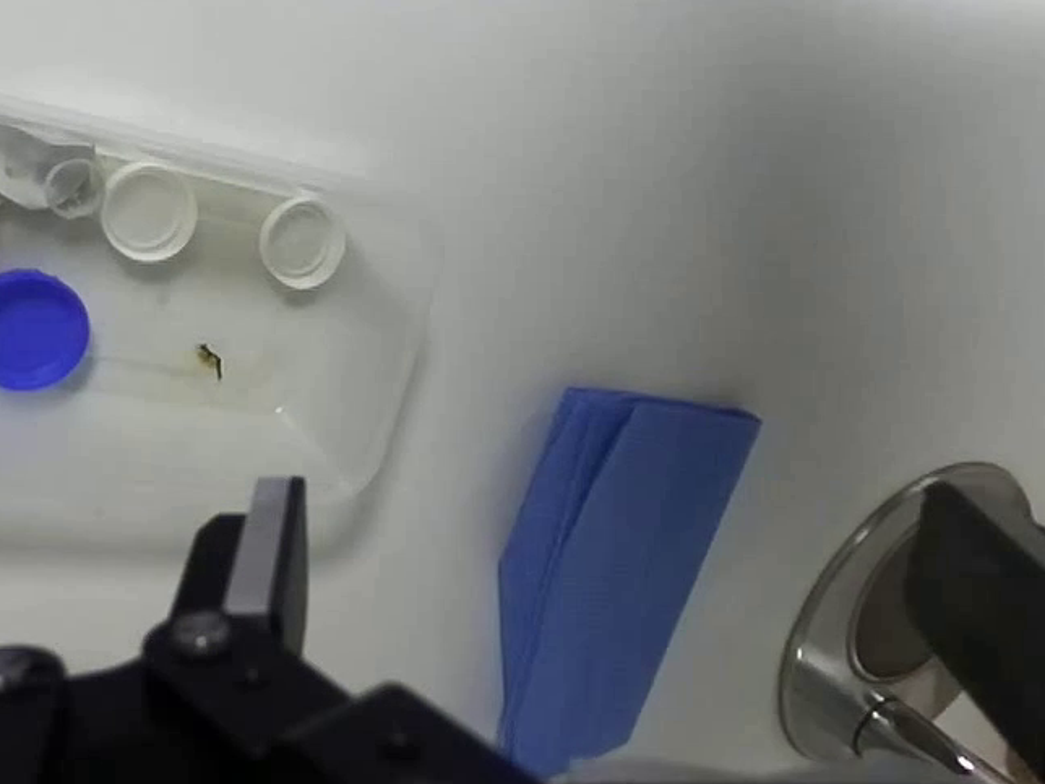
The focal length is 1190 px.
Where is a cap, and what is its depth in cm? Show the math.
Position in the image: (26, 330)
Endpoints: (25, 270), (25, 393)
Span in the image = 393 - 270 = 123 px
Physical span ~ 4.1 cm
Distance from the camera = focal length * physical span / span in the image = 1190 * 4.1 / 123 = 39.7 cm
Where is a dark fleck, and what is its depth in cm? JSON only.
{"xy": [210, 361], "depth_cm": 42.4}
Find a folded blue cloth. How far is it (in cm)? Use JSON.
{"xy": [620, 578], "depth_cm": 54.3}
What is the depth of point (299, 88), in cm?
40.3
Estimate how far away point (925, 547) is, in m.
0.163
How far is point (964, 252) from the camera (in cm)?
59.6
